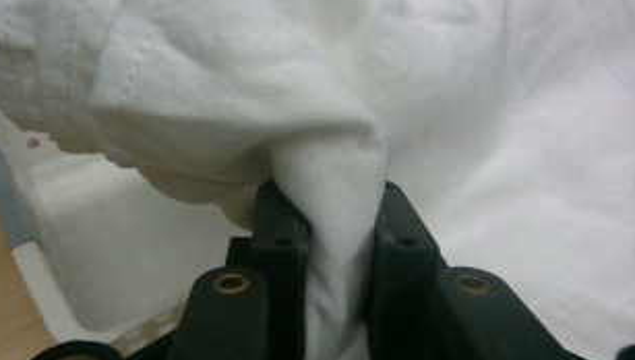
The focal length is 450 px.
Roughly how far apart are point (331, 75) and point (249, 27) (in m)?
0.018

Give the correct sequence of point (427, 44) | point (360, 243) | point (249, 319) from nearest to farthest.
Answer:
point (249, 319) → point (360, 243) → point (427, 44)

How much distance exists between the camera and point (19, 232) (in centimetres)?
19.9

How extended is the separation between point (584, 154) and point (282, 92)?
121mm

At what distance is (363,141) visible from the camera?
90 mm

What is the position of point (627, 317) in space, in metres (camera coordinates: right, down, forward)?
(0.090, 0.040, 0.135)

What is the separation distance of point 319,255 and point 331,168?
1.8 cm

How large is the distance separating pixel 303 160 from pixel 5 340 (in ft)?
0.826

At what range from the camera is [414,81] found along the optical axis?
0.117 meters

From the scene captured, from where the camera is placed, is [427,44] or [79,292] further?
[79,292]

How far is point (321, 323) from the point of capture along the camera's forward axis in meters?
0.087

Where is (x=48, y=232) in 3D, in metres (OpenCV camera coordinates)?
(-0.181, 0.035, 0.288)

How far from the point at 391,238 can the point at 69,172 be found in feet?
1.037

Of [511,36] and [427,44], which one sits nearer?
[427,44]

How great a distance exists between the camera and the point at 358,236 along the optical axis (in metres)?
0.090

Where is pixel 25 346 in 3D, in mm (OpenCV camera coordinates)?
(-167, 95, 240)

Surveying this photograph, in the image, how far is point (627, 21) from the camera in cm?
18.7

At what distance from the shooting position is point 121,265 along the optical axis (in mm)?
280

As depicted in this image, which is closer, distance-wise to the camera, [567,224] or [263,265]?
[263,265]

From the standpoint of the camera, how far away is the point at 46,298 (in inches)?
7.10

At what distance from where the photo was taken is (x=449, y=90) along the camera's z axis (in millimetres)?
128

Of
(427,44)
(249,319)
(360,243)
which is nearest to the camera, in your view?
(249,319)
